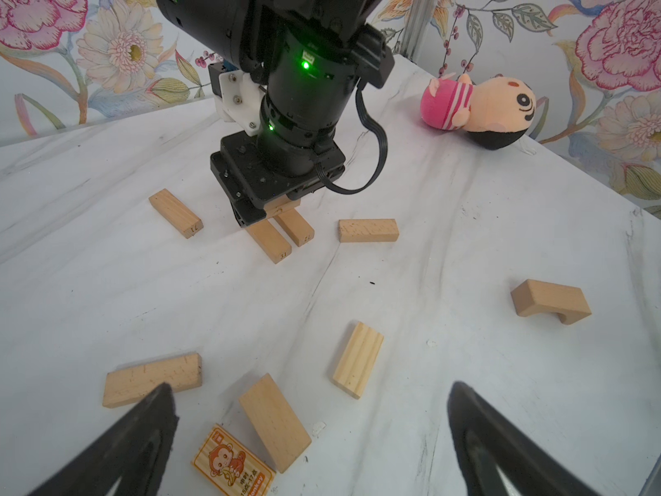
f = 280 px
**Question:** From the camera's view, the space between the printed block located at (232,466) and the curved block located at (550,300) lies on which side of the printed block located at (232,466), right or left?
**Answer:** right

**Question:** After a 90-degree clockwise rotation of the image, is the printed block located at (232,466) positioned above or below the curved block located at (550,300)?
**Answer:** above

**Question:** Scanning upward from the bottom edge of the image, which of the printed block located at (232,466) or the ridged block located at (358,358) do you hit first?
**Answer:** the printed block

